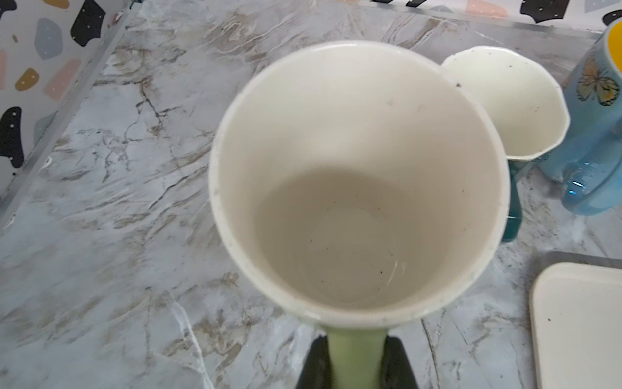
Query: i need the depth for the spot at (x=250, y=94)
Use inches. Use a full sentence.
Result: Relative to the camera, the spot at (x=250, y=94) sits at a depth of 4.0 in.
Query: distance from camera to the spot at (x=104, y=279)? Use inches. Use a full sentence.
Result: The estimated depth of the spot at (x=104, y=279) from the camera is 11.3 in.
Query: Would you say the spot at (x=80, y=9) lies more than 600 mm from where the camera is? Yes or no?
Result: No.
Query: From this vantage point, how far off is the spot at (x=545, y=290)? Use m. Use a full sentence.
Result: The spot at (x=545, y=290) appears at a camera distance of 0.245 m.
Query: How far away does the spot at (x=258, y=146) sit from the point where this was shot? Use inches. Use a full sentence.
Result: The estimated depth of the spot at (x=258, y=146) from the camera is 4.3 in.
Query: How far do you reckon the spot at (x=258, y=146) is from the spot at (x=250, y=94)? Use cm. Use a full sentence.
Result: The Euclidean distance from the spot at (x=258, y=146) to the spot at (x=250, y=94) measures 1.6 cm.
